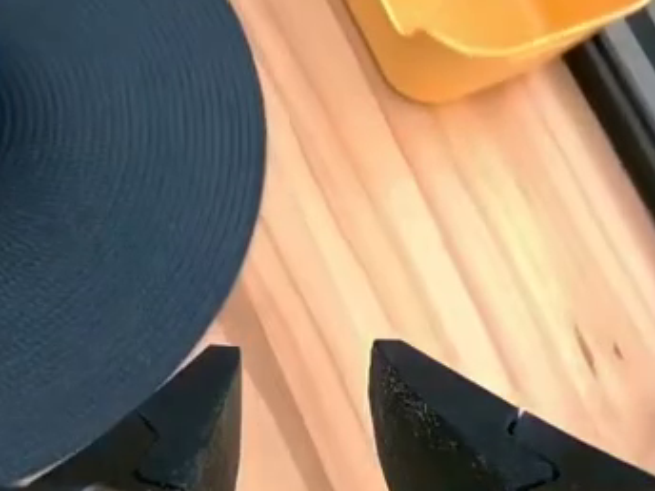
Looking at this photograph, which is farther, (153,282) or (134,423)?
(153,282)

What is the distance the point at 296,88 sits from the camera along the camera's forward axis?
36.1 centimetres

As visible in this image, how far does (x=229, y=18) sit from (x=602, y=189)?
0.812 feet

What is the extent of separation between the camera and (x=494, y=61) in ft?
1.027

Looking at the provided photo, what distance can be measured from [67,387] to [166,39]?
19.7cm

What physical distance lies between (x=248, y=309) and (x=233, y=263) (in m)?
0.025

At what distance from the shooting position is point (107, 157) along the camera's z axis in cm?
31.7

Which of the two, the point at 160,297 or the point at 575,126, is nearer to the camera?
the point at 160,297

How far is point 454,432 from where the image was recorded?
78 millimetres

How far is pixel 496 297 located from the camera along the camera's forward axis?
361mm

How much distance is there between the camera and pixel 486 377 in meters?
0.347

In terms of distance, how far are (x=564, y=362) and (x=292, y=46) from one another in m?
0.239

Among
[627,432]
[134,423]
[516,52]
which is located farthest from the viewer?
[627,432]

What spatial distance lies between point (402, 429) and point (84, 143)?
273mm

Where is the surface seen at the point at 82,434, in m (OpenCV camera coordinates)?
(-0.117, 0.090, 0.282)

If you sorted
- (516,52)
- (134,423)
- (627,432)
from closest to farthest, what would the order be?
(134,423), (516,52), (627,432)

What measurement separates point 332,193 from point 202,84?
0.095 metres

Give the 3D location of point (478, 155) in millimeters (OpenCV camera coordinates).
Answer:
(88, -54, 381)

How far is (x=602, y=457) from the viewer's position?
0.224 feet

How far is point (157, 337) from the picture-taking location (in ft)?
0.988

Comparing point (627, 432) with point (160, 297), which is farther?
point (627, 432)

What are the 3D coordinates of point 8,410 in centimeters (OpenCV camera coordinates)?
(-15.1, 7.8, 27.5)

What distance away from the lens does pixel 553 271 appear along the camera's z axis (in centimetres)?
37.5
